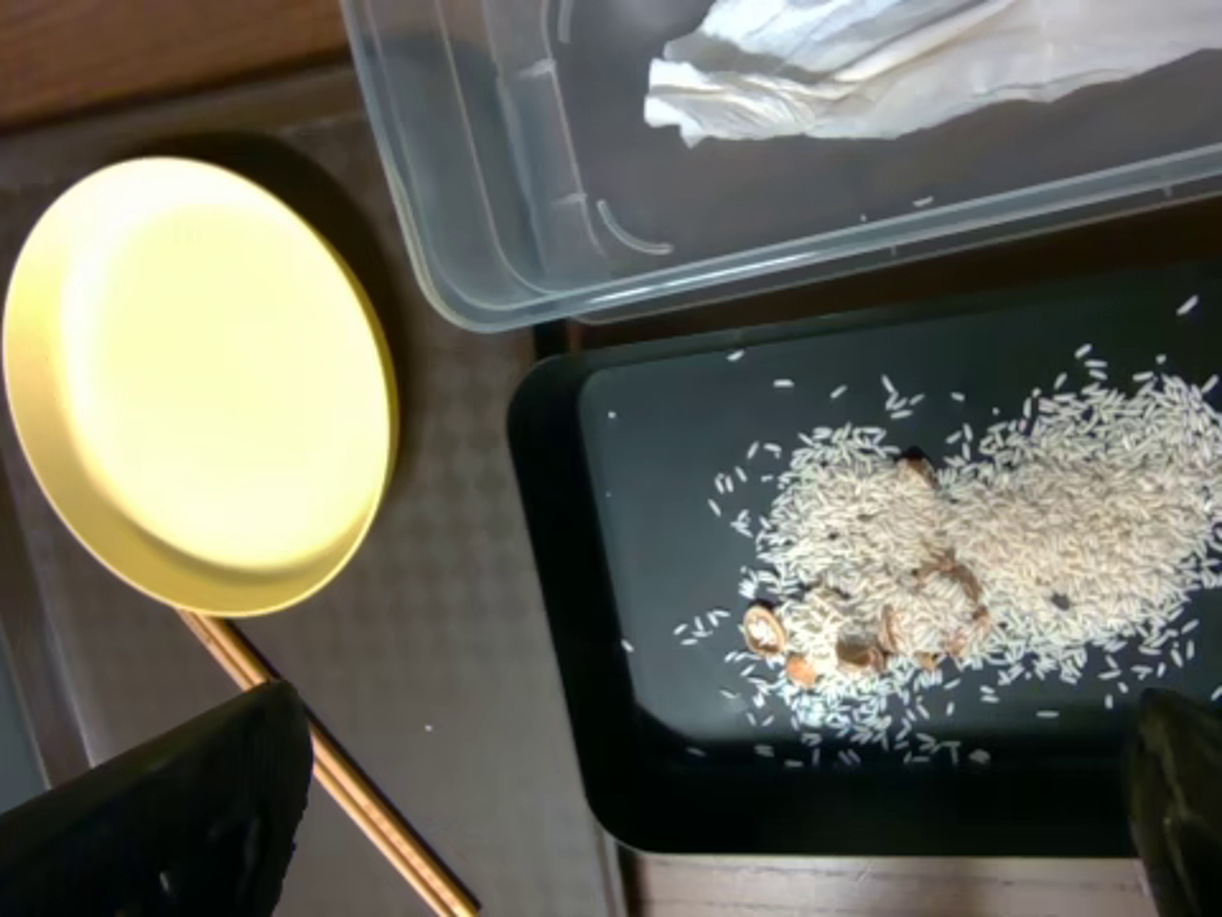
**Is the breadth of the plate smaller than 40 cm? Answer yes or no.**
Yes

**what is distance between the plate located at [189, 383] and the napkin located at [920, 62]**
Around 31.4 cm

**From where this photo was taken, how far away is the chopstick?**
Around 37.8 cm

**i need the depth for the plate**
Around 34.9 cm

